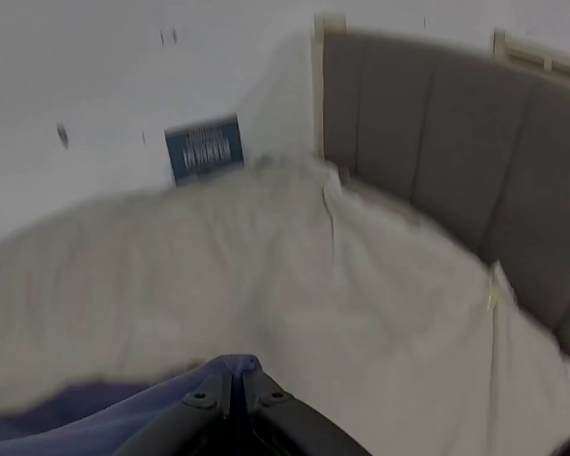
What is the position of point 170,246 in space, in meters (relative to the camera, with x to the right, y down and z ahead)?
(-0.184, 0.030, 0.529)

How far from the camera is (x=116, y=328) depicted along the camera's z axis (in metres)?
0.392

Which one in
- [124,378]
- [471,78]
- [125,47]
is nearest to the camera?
[124,378]

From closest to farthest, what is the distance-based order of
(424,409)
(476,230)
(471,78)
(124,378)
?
(424,409)
(124,378)
(471,78)
(476,230)

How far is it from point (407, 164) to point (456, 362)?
31.3 cm

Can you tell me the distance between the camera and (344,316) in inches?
15.48

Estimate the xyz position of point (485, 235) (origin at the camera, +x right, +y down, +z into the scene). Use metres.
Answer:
(0.266, 0.010, 0.406)

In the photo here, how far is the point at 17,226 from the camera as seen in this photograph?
25.08 inches

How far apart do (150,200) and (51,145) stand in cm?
26.0

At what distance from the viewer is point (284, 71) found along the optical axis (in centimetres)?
75.7

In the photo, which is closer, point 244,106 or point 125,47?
point 125,47

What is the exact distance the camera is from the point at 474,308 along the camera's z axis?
376 mm

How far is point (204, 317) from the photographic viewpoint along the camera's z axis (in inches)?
15.97

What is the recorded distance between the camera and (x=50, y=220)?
62.2cm

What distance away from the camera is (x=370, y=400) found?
307 mm

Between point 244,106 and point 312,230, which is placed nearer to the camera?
point 312,230

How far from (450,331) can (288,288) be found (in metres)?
0.208

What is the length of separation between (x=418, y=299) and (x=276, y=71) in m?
0.600

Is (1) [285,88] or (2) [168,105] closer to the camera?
(2) [168,105]

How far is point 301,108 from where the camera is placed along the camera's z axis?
2.718ft

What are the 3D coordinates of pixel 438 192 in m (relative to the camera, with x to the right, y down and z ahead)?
(0.227, -0.051, 0.471)

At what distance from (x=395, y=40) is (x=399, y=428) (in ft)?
1.703

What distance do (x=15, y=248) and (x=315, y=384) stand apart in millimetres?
625
